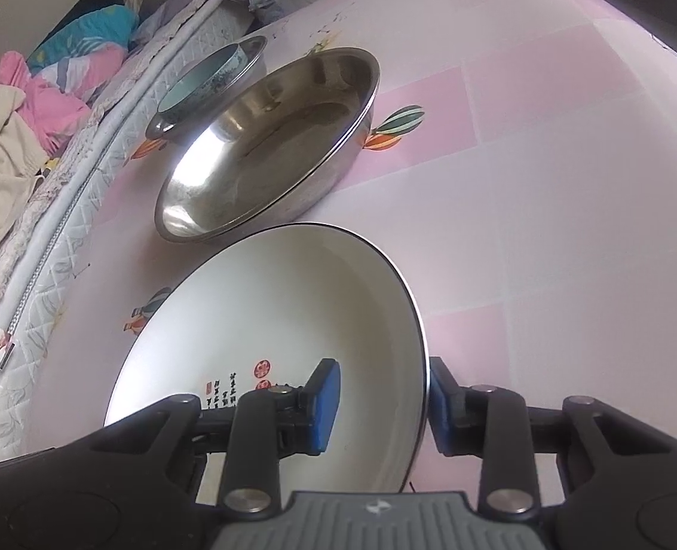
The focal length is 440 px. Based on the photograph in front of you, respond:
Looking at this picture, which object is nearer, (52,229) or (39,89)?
(52,229)

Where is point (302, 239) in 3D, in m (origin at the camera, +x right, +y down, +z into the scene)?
(-0.016, -0.015, 0.193)

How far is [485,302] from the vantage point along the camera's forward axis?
0.581 ft

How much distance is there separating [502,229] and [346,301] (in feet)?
0.259

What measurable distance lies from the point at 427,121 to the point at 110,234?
36.5 centimetres

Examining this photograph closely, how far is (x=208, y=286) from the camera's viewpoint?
0.217 meters

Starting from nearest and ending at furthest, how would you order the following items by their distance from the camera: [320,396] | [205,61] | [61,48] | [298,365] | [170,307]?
[320,396] → [298,365] → [170,307] → [205,61] → [61,48]

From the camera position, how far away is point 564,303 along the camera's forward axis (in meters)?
0.157

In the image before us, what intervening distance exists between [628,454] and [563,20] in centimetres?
31.3

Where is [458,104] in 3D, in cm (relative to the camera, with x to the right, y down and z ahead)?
(7.4, -10.8, 26.1)

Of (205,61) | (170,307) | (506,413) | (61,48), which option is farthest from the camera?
(61,48)

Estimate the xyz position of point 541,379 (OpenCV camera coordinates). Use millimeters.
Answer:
(72, 38, 146)

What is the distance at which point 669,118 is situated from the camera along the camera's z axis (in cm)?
16.9

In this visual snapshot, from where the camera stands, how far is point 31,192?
2.632 ft

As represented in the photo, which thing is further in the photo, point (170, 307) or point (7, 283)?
point (7, 283)

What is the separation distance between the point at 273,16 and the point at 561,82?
5.661 feet

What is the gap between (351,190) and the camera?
267 millimetres

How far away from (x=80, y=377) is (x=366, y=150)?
0.291 metres

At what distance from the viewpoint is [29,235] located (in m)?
0.660

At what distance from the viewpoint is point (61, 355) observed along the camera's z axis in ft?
1.201

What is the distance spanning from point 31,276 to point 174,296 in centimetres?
63.5

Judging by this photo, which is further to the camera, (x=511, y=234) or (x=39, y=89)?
(x=39, y=89)

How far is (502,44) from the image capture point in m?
0.278
